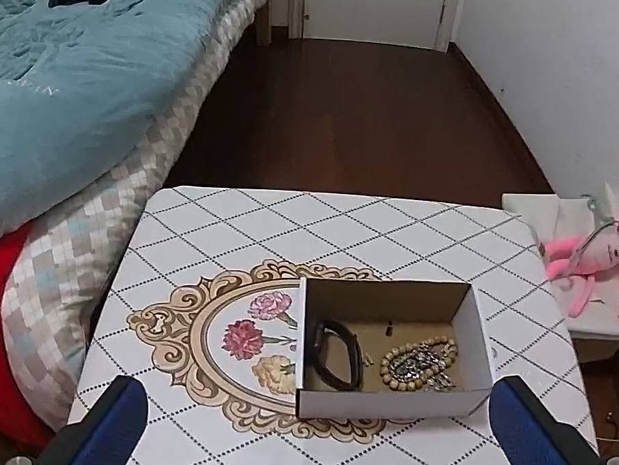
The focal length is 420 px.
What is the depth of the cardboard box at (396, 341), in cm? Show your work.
Physical size: about 13.7 cm
Edge pixels: (395, 419), (398, 280)
Apparent size = sqrt((398 - 395)^2 + (419 - 280)^2) = 139 px
Distance from the camera = focal length * physical size / apparent size = 420 * 13.7 / 139 = 41.4 cm
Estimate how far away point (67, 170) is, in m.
0.47
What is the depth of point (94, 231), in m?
0.51
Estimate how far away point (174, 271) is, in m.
0.49
